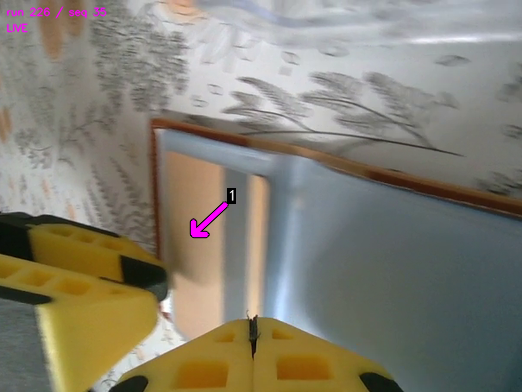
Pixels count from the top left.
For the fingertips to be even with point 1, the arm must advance 48 millimeters.
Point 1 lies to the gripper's left.
